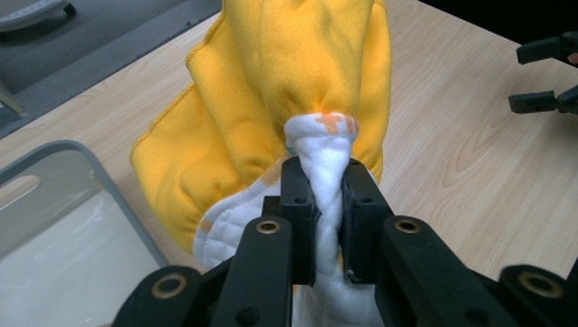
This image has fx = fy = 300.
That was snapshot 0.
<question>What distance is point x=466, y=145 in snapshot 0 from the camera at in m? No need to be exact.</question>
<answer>0.36</answer>
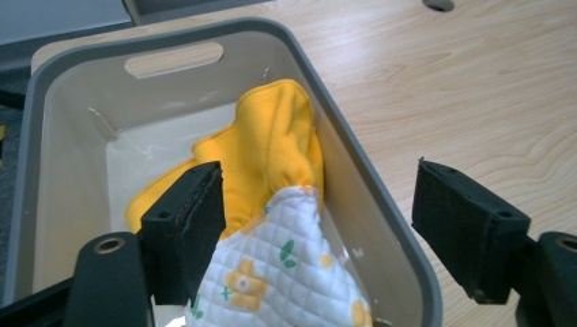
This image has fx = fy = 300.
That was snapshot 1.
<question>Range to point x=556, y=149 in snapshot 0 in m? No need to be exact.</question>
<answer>0.36</answer>
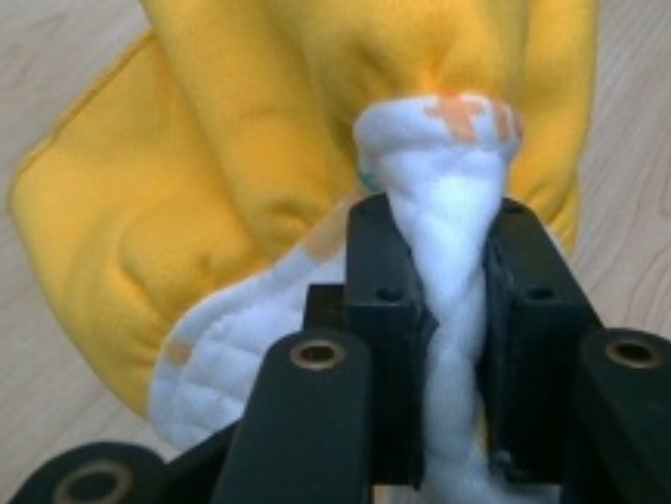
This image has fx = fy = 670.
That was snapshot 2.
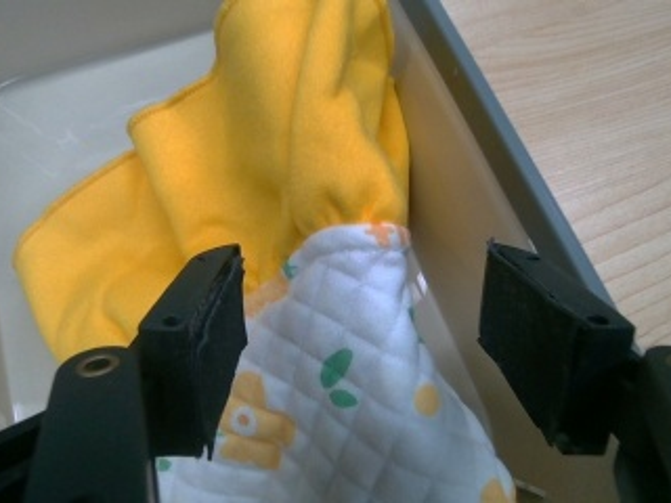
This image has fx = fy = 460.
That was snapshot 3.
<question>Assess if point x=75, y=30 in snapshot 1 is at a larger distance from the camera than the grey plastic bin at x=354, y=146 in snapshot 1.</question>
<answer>yes</answer>
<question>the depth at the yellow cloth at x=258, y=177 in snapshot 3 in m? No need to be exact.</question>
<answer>0.14</answer>
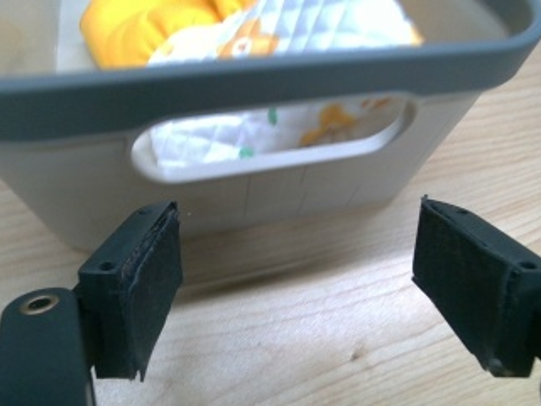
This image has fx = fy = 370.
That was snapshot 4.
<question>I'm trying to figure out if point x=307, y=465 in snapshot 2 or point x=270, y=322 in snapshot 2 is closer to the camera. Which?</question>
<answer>point x=307, y=465 in snapshot 2</answer>
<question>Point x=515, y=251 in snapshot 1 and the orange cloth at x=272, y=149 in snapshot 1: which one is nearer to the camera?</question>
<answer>point x=515, y=251 in snapshot 1</answer>
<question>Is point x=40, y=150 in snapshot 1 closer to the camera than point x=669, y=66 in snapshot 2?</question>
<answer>yes</answer>
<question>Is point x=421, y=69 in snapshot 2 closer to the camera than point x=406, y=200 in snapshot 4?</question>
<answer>yes</answer>
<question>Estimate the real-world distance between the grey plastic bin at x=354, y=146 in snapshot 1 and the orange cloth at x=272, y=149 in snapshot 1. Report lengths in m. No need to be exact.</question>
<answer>0.05</answer>
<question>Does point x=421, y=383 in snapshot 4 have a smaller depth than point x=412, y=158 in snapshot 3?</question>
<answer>yes</answer>
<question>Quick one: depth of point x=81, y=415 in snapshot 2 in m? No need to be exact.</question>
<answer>0.25</answer>
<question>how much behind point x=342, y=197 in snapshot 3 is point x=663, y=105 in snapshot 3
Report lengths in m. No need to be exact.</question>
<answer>0.13</answer>
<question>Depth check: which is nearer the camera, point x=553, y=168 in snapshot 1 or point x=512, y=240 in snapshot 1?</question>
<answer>point x=512, y=240 in snapshot 1</answer>
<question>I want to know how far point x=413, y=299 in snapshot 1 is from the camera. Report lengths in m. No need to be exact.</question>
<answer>0.16</answer>
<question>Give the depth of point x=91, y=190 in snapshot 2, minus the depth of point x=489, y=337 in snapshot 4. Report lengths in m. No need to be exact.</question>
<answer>0.09</answer>
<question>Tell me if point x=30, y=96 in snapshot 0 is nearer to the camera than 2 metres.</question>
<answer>yes</answer>
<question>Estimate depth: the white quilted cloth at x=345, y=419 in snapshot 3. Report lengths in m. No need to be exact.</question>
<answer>0.11</answer>
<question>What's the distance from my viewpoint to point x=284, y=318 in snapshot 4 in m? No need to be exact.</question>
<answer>0.14</answer>
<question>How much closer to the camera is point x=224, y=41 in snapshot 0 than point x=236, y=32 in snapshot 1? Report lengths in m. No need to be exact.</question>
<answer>0.13</answer>
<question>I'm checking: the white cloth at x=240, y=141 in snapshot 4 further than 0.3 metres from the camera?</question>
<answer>no</answer>
